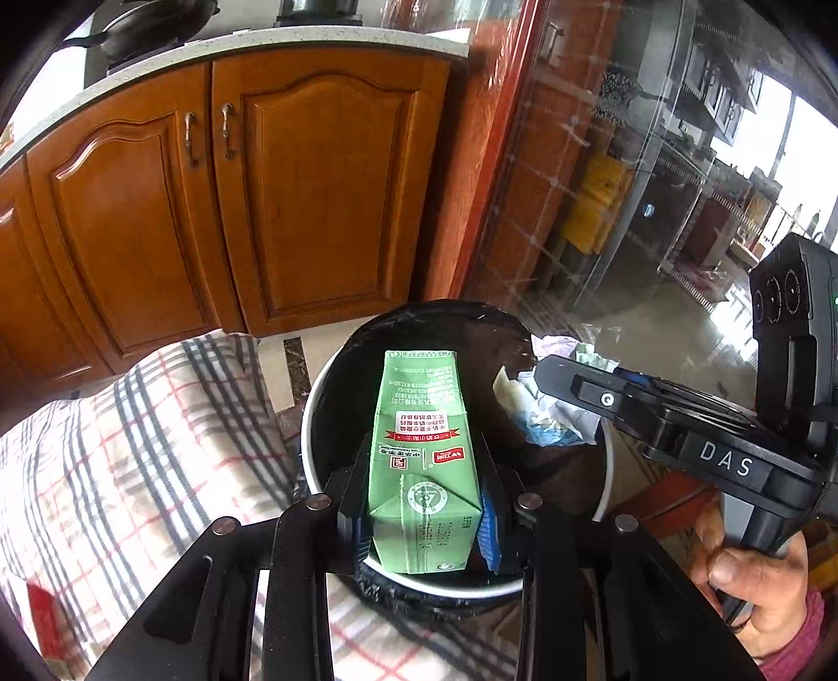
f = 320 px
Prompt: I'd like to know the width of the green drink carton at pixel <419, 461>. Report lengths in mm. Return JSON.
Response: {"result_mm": 32}

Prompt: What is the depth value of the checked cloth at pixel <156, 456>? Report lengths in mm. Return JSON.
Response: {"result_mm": 152}

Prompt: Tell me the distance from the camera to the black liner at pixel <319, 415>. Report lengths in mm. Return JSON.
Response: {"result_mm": 166}

